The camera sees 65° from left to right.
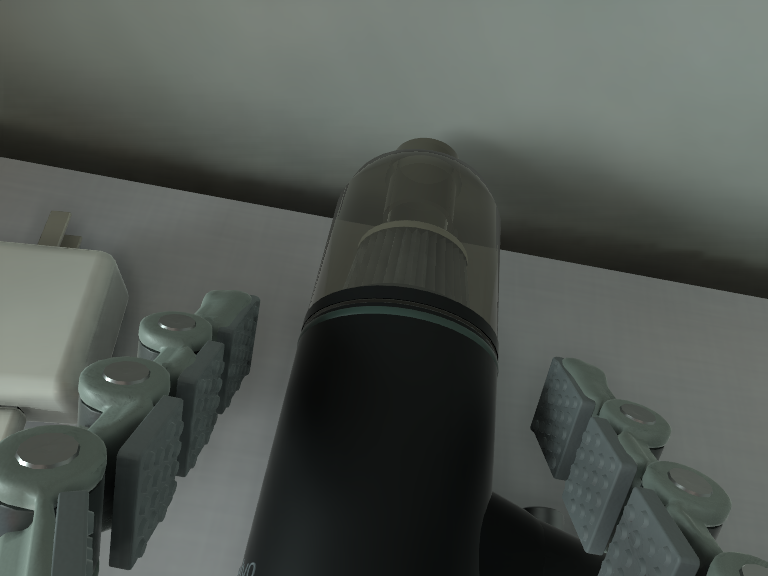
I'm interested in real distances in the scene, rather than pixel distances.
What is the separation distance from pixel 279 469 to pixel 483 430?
0.161ft

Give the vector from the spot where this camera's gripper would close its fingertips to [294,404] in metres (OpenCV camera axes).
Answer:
(-0.026, 0.004, -0.001)

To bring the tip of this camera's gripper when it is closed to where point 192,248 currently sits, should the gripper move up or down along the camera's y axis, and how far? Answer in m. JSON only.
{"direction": "up", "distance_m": 0.039}

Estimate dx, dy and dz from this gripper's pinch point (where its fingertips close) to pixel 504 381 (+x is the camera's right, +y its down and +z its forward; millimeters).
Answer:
(37, 7, 59)

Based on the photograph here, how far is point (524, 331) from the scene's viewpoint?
0.719ft

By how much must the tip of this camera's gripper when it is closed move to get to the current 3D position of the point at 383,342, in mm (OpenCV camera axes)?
(-4, -12, -3)

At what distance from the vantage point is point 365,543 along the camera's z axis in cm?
11.9

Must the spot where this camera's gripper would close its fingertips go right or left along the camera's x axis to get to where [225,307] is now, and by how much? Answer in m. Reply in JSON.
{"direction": "left", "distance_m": 0.041}

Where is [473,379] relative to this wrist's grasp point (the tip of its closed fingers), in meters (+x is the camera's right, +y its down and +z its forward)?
(0.018, -0.002, 0.001)

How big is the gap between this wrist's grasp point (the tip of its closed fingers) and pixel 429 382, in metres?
0.010

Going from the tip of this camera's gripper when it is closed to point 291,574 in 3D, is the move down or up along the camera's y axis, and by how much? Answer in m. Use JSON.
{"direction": "down", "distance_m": 0.032}

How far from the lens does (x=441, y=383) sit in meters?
0.142

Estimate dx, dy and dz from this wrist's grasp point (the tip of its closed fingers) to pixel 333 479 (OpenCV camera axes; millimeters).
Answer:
(-14, 16, -20)

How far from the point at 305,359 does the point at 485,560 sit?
0.207ft

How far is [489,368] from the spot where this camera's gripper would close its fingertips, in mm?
26

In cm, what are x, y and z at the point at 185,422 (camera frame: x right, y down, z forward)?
(-3.7, 2.5, 11.4)

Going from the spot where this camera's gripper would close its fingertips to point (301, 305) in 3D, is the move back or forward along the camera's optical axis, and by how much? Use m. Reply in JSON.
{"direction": "forward", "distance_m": 0.064}

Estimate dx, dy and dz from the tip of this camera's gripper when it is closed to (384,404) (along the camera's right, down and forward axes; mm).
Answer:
(-4, 1, -12)

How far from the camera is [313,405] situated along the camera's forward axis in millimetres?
141

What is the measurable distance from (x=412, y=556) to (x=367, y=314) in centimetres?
5.7
